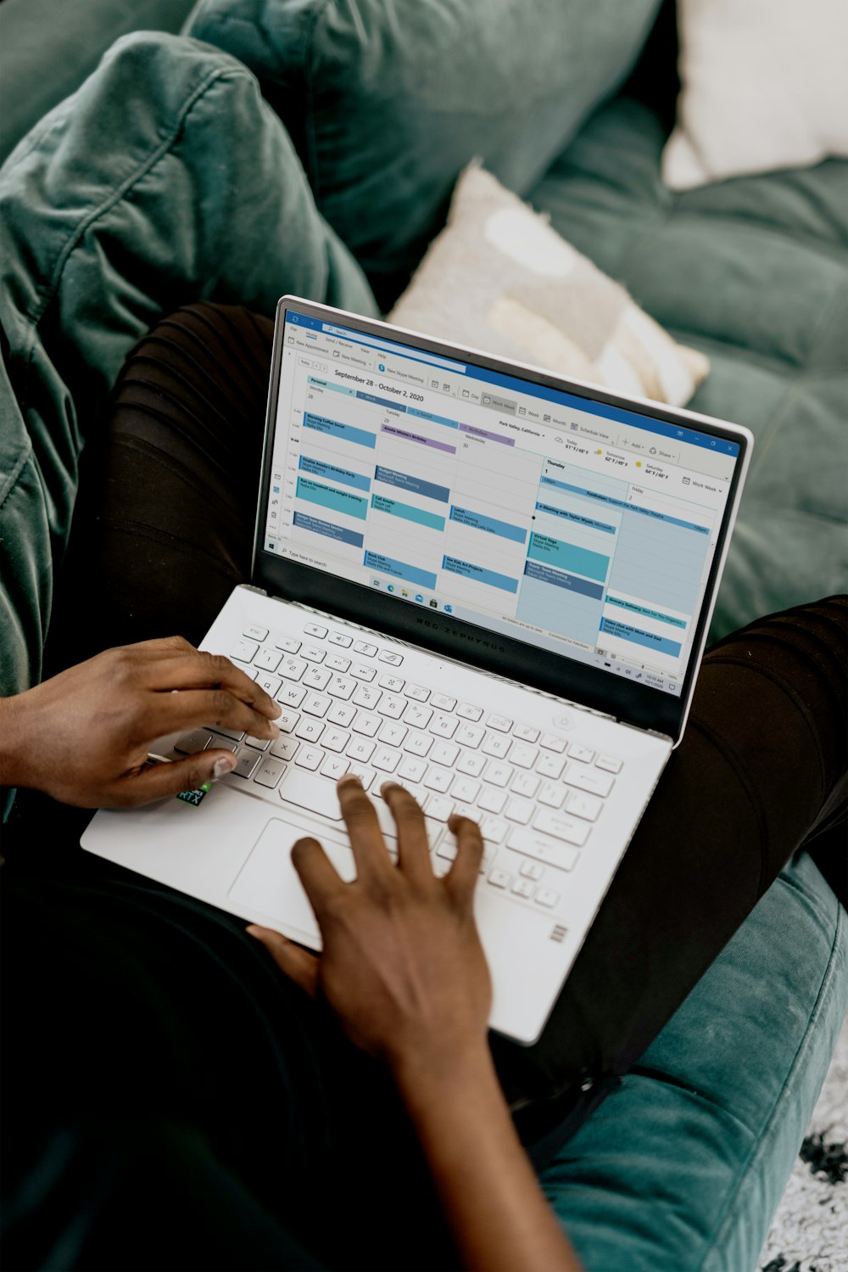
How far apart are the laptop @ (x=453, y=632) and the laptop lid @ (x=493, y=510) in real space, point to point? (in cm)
9.7
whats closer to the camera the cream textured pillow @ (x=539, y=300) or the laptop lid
laptop lid
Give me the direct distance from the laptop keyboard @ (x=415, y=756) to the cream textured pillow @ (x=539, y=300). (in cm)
54.8
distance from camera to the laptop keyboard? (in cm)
93.9
